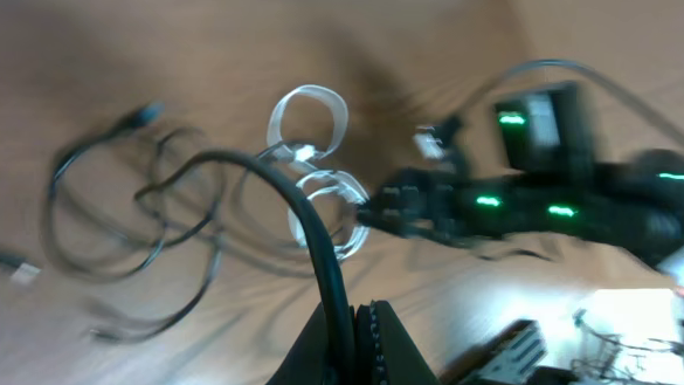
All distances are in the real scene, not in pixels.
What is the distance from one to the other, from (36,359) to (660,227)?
471 millimetres

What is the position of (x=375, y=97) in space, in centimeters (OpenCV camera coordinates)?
(5.2, -14.4, 57.6)

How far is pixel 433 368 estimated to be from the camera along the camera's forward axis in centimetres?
52.5

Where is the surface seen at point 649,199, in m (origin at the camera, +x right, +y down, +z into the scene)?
(0.210, 0.005, 0.250)

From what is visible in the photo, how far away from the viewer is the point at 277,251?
43.8 centimetres

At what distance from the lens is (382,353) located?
68 millimetres

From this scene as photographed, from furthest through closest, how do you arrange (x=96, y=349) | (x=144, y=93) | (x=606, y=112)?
(x=606, y=112)
(x=144, y=93)
(x=96, y=349)

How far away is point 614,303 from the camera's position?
8.627 ft

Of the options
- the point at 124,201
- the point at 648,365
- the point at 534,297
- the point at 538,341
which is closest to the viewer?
the point at 124,201

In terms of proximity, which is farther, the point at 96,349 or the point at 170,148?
the point at 170,148

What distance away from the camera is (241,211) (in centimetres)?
42.5

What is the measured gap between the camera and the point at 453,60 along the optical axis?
0.708 meters

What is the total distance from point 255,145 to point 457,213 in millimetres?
243

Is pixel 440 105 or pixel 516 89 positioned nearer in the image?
pixel 440 105

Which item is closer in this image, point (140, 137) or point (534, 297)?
point (140, 137)

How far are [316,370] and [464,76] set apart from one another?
29.24 inches

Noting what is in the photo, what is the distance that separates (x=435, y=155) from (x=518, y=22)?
2.300 ft

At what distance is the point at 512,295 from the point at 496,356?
134 mm

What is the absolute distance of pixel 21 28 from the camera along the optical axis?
0.350 metres

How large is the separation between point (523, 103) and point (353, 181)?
0.263 m

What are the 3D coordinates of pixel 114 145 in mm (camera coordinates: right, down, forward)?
(-219, -45, 370)

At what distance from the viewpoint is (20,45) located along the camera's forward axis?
34.7cm

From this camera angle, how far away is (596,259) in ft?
2.807
